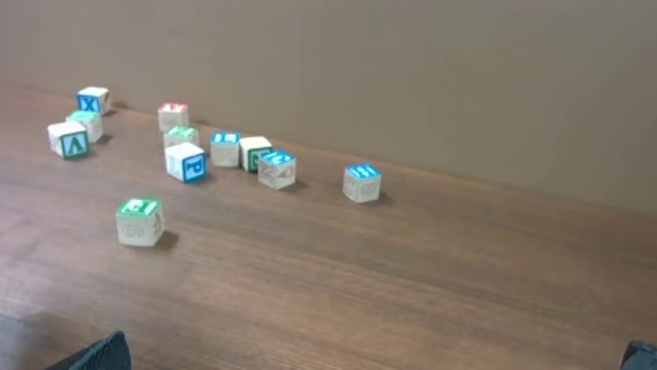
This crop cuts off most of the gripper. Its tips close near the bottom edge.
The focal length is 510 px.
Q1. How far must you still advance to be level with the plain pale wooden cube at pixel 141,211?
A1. 0.305 meters.

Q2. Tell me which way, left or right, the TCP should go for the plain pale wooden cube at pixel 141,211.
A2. Left.

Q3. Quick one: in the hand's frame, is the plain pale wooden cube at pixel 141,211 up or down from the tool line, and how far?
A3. Down 0.132 meters.

